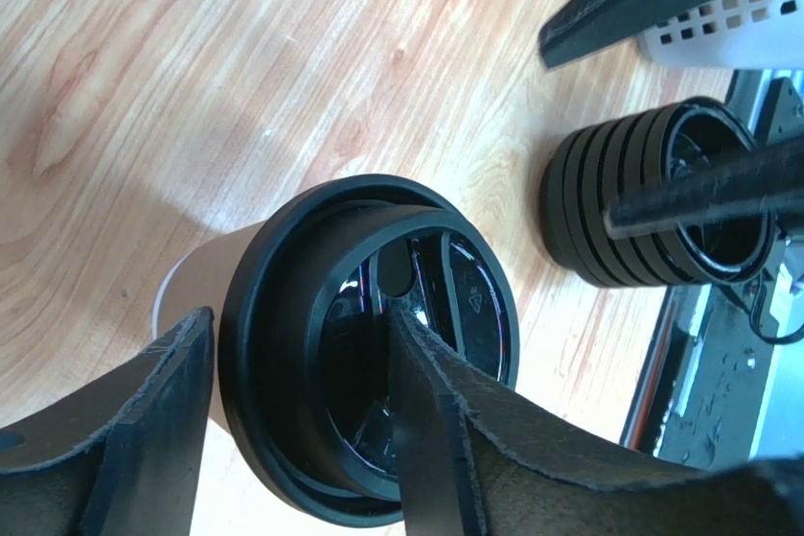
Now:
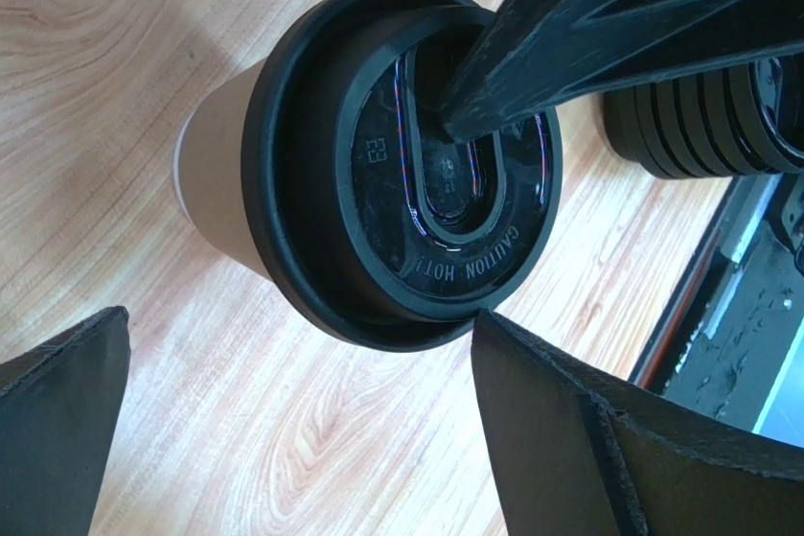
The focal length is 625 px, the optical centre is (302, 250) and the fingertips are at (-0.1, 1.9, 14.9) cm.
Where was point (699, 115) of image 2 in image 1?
[627, 241]
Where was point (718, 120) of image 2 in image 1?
[647, 247]
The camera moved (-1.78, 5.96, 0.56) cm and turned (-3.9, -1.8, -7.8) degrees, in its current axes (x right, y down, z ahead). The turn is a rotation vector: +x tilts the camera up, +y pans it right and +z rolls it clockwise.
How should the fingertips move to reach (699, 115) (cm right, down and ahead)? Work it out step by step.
Match in image 1: (627, 241)
Lens distortion: small
With the camera's turn undone = (627, 241) rotated by (3.9, 1.8, 7.8) degrees = (654, 244)
Shift in y = 244 − 115 = 129 px
Pixels from centre = 244 − 250 = -6 px
Depth = (focal length × move down − pixels from centre × move ahead) ÷ shift = (625 × 5.96 − (-6) × 0.56) ÷ 129 = (3725 − (-3.36)) ÷ 129 = 3728.36 ÷ 129 = 28.9 cm
Right of the camera ≈ 18.6 cm
Down from the camera ≈ -6.3 cm
Offset = (right, down, depth) − fingertips = (18.6, -6.3, 28.9) − (-0.1, 1.9, 14.9) = (18.7, -8.2, 14.0) cm
Between the fingers? no
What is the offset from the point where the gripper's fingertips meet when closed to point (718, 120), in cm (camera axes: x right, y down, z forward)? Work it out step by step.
Match in image 1: (647, 247)
Lens distortion: small
With the camera's turn undone = (647, 247) rotated by (3.9, 1.8, 7.8) degrees = (673, 253)
Shift in y = 253 − 120 = 133 px
Pixels from centre = 253 − 250 = 3 px
Depth = (focal length × move down − pixels from centre × move ahead) ÷ shift = (625 × 5.96 − 3 × 0.56) ÷ 133 = (3725 − 1.68) ÷ 133 = 3723.32 ÷ 133 = 28.0 cm
Right of the camera ≈ 18.9 cm
Down from the camera ≈ -5.9 cm
Offset = (right, down, depth) − fingertips = (18.9, -5.9, 28.0) − (-0.1, 1.9, 14.9) = (19.0, -7.8, 13.1) cm
Between the fingers? no
